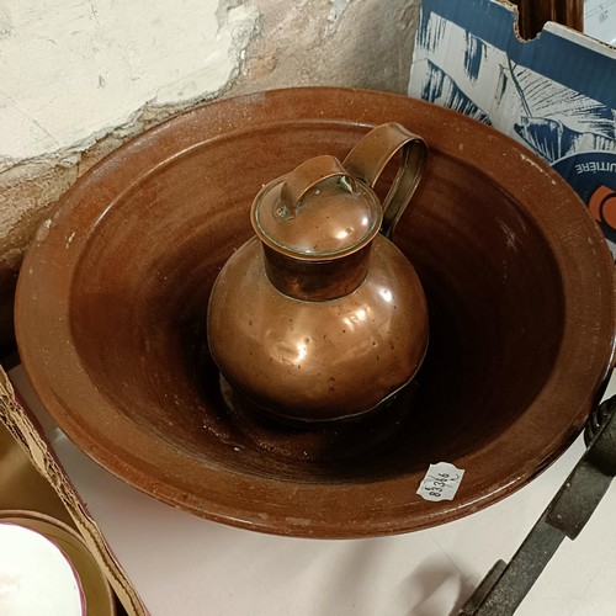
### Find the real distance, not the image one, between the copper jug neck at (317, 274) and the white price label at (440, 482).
Looks like 0.131 m.

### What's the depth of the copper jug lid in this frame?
I'd estimate 0.553 m.

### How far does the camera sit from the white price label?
I'd say 0.532 m.

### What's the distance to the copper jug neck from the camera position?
Looks like 0.567 m.

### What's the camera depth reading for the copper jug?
Its depth is about 0.581 m.

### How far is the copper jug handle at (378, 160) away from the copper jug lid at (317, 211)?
Estimated: 0.055 m.

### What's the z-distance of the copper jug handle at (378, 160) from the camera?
0.581 m.

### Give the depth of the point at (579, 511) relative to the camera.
The depth is 0.546 m.

